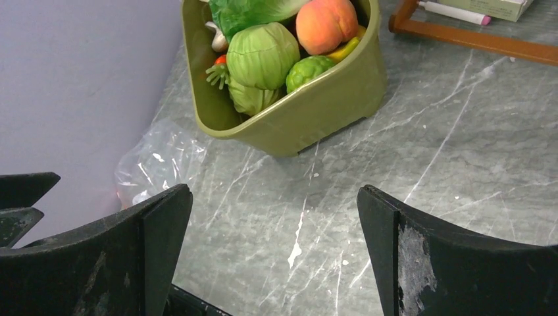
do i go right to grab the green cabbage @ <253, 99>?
No.
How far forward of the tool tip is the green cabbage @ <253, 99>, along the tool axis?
Roughly 28.4 centimetres.
